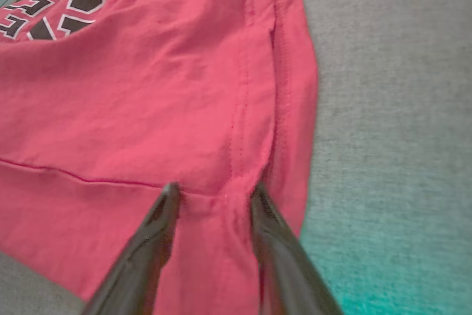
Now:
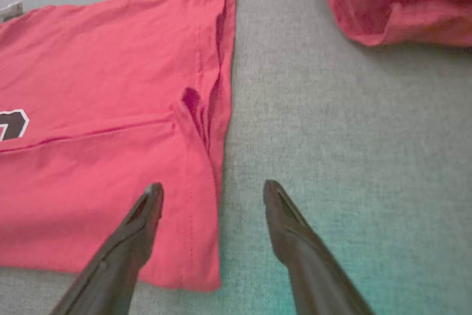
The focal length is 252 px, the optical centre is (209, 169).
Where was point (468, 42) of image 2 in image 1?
out of view
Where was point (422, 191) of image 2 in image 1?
out of view
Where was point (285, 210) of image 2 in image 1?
on the gripper
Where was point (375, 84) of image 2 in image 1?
out of view
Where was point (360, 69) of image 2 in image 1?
out of view
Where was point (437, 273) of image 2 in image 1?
out of view
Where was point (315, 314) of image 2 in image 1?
on the gripper
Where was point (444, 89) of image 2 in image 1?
out of view
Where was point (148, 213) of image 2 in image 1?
on the gripper
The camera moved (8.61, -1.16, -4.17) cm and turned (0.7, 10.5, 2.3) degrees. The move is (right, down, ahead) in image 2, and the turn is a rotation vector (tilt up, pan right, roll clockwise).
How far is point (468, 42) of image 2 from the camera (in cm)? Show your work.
Same point in image 1: out of view, so can't triangulate
Estimated depth ≈ 12.7 cm
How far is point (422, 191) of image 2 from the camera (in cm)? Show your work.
Same point in image 1: out of view, so can't triangulate
Estimated depth ≈ 11.1 cm
